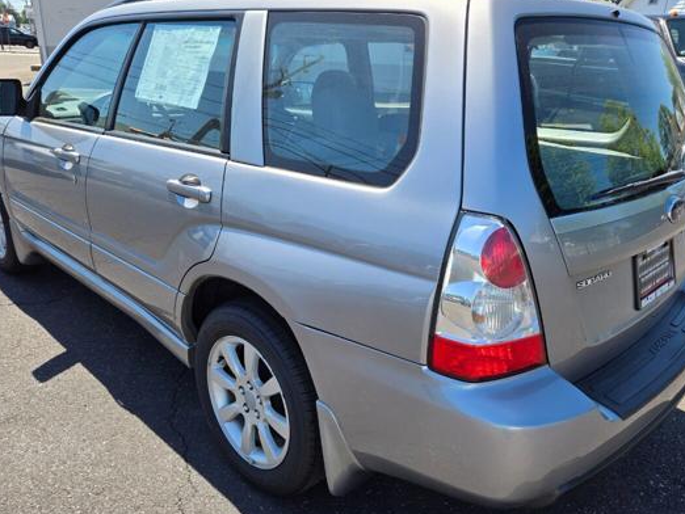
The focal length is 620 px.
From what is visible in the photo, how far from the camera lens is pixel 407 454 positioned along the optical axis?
5.83 ft

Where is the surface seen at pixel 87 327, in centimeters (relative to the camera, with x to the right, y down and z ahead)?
(-151, 41, 373)

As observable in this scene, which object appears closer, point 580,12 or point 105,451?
point 580,12

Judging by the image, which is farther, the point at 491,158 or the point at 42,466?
the point at 42,466

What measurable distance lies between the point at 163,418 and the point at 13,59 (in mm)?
31188

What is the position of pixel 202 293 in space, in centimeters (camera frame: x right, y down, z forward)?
(-57, 15, 255)

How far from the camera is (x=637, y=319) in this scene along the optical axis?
2037mm

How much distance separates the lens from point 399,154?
1.76 meters

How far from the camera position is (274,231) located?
6.61 feet

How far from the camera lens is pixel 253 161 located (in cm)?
214

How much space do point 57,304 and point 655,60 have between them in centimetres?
362

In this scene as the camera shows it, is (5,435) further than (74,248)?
No

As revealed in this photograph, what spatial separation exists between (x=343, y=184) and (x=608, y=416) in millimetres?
1016

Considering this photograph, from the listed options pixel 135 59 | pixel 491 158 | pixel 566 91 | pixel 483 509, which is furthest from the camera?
pixel 135 59

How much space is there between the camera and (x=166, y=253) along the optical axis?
2541 millimetres

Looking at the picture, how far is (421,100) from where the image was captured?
5.66 ft

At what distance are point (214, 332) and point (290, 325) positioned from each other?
1.62 feet

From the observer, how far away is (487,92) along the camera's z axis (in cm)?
162

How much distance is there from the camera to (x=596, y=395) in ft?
5.89

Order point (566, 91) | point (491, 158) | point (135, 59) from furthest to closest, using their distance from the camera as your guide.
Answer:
point (135, 59) > point (566, 91) > point (491, 158)

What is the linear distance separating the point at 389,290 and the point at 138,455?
152cm

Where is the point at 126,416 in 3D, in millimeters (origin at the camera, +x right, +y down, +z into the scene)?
(-985, 728, 2877)

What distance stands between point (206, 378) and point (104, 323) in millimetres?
1539
